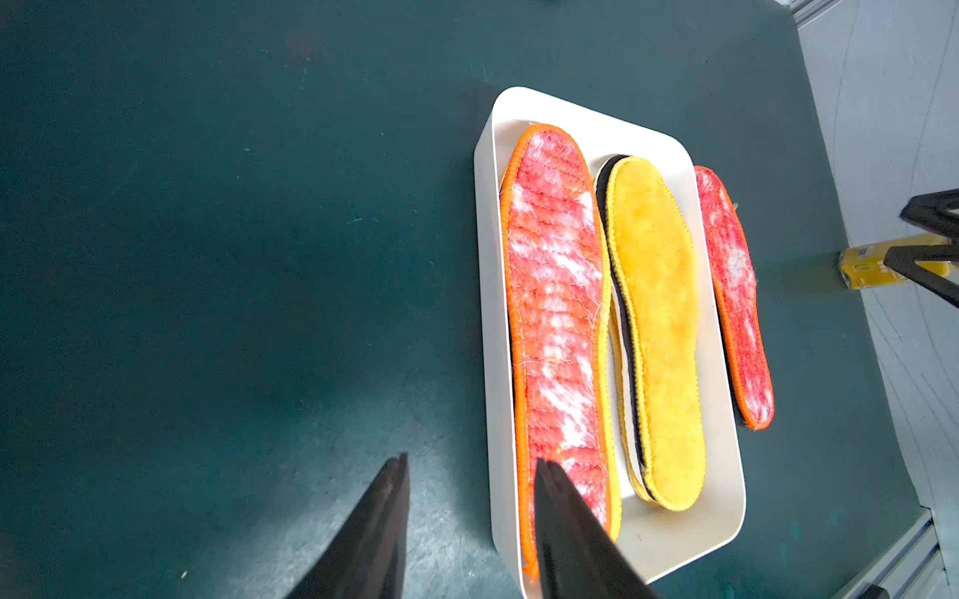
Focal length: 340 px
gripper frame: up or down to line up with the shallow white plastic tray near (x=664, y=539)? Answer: down
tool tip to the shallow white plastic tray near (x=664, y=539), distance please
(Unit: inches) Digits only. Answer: 7.6
